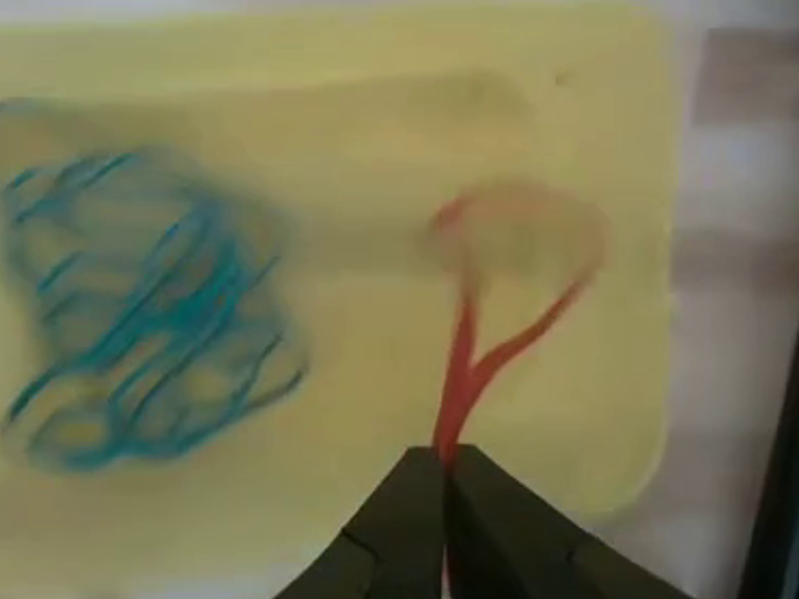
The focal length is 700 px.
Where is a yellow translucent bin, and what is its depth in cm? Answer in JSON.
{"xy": [352, 110], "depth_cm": 21.3}
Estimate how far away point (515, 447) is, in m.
0.252
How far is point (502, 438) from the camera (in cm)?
25.0
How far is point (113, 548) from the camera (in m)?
0.237
